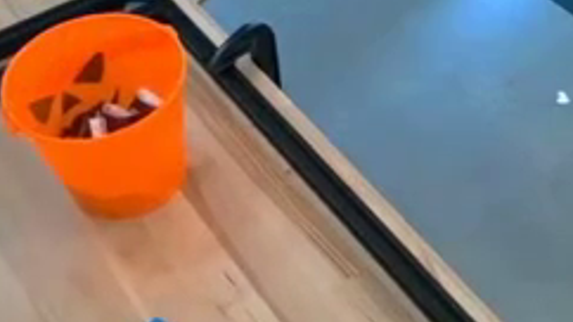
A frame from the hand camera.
The true width of the orange plastic cup near x=110, y=55 is 14.1 centimetres.
